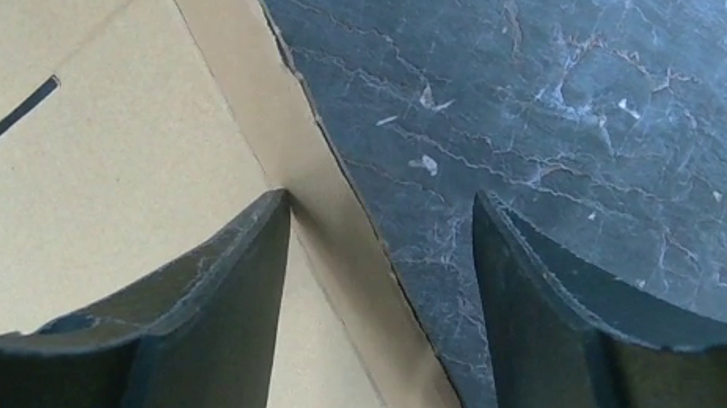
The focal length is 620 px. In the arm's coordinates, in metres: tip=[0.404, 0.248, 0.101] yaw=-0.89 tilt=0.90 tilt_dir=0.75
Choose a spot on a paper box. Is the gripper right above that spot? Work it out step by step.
Paper box: pixel (113, 159)
Where the gripper would land: (402, 183)
Error right in the image: about -0.091 m
Error up in the image: about 0.011 m
Image right, in the arm's axes = (cos(yaw), sin(yaw)) = (cos(-0.89), sin(-0.89)) = (0.629, -0.777)
Image up, in the arm's axes = (-sin(yaw), cos(yaw)) = (0.777, 0.629)
Move = error right * image right + error up * image up = -0.091 * (0.629, -0.777) + 0.011 * (0.777, 0.629) = (-0.049, 0.078) m
Target = tip + move = (0.404, 0.248) + (-0.049, 0.078) = (0.355, 0.326) m
Length of the move = sqrt((-0.049)^2 + 0.078^2) = 0.092 m
Lined up (within 0.02 m)? 0.092 >= 0.02, so no
